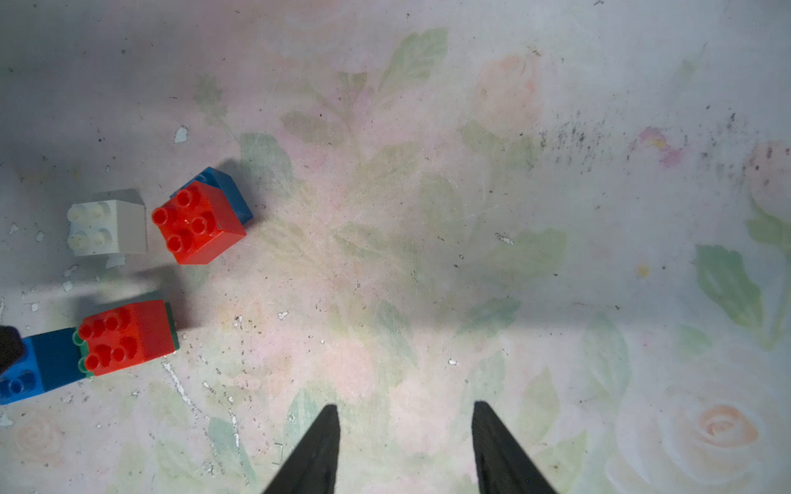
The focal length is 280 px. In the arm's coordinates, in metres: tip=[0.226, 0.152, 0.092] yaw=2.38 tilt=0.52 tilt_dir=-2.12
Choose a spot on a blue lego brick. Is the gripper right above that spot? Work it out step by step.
Blue lego brick: at (212, 177)
Going straight down, the gripper lands at: (414, 345)
Error right in the picture ≈ -0.124 m
Error up in the picture ≈ 0.096 m
Picture right, in the arm's axes = (cos(yaw), sin(yaw)) = (cos(2.38), sin(2.38)) = (-0.724, 0.690)
Picture up, in the arm's axes = (-sin(yaw), cos(yaw)) = (-0.690, -0.724)
Move = error right * picture right + error up * picture up = -0.124 * (-0.724, 0.690) + 0.096 * (-0.690, -0.724) = (0.024, -0.155) m
New position = tip + move = (0.226, 0.152) + (0.024, -0.155) = (0.250, -0.003) m
Distance to move = sqrt(0.024^2 + (-0.155)^2) = 0.157 m
Lined up (within 0.02 m)? 0.157 >= 0.02, so no
